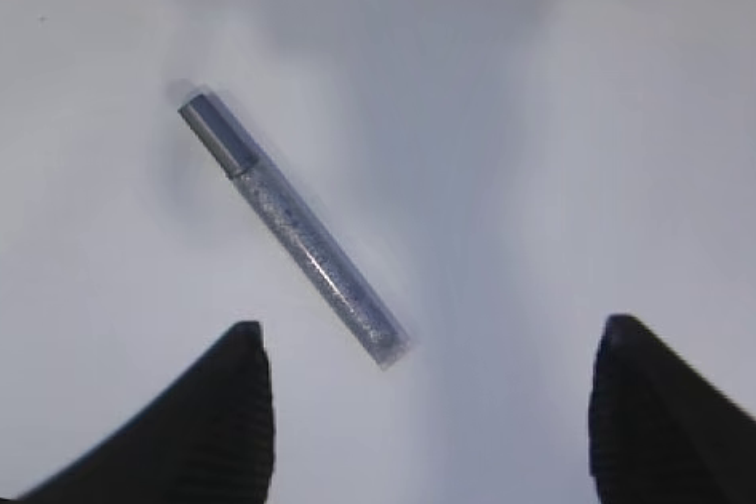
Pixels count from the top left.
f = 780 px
width of the silver glitter glue tube (mm) = 16
